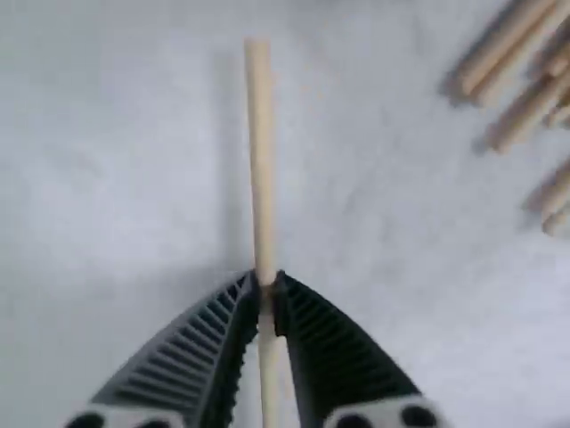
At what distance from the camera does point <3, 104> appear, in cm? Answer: Maybe 10.1 centimetres.
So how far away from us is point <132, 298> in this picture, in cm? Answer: It's roughly 13.3 centimetres from the lens.
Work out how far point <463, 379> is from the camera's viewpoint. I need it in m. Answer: Approximately 0.169 metres.
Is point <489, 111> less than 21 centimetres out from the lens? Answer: Yes.
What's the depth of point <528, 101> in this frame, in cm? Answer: That's 11.4 centimetres.
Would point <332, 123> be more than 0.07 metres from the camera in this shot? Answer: Yes.
